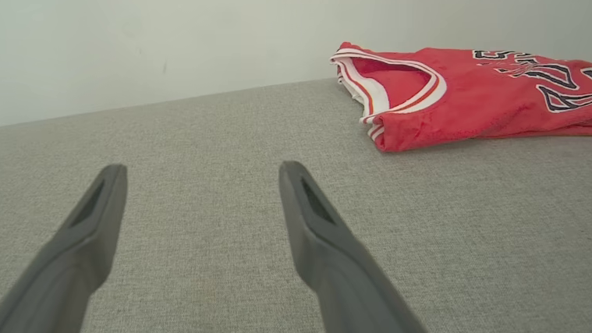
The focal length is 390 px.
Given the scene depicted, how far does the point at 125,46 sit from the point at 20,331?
24.10 inches

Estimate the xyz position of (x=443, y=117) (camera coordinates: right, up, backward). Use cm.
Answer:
(11.2, 3.9, -32.3)

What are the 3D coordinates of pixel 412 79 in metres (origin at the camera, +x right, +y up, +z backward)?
(0.104, 0.080, -0.375)

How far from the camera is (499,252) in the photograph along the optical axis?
0.24 meters

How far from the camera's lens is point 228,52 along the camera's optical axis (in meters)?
0.60

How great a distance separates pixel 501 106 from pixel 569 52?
18.35 inches

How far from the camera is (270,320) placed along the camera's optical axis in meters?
0.21

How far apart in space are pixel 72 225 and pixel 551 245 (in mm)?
259

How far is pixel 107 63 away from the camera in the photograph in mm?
583

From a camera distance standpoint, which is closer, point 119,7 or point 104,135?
point 104,135

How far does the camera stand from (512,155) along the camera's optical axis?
319mm

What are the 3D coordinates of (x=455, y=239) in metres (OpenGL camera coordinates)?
(0.094, -0.044, -0.250)

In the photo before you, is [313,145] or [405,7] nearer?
[313,145]

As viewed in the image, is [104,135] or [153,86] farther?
[153,86]

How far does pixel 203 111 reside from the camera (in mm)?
417

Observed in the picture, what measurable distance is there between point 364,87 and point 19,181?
0.35 meters

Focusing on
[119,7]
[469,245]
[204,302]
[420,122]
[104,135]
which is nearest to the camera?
[204,302]

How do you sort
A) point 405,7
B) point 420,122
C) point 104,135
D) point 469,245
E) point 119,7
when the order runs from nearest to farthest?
point 469,245 → point 420,122 → point 104,135 → point 119,7 → point 405,7

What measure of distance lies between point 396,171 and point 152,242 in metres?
0.19

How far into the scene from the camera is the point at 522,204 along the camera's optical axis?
0.28m

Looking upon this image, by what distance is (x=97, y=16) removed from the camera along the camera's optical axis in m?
0.55

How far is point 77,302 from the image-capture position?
0.07 meters

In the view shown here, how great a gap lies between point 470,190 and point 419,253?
7.3 cm
